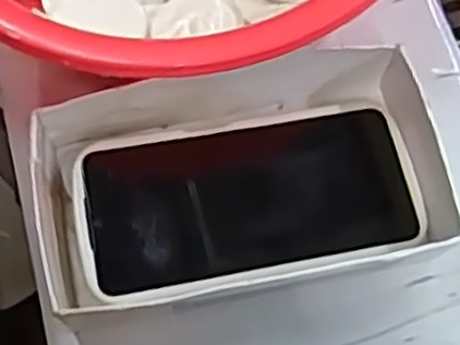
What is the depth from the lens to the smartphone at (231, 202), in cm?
38.6
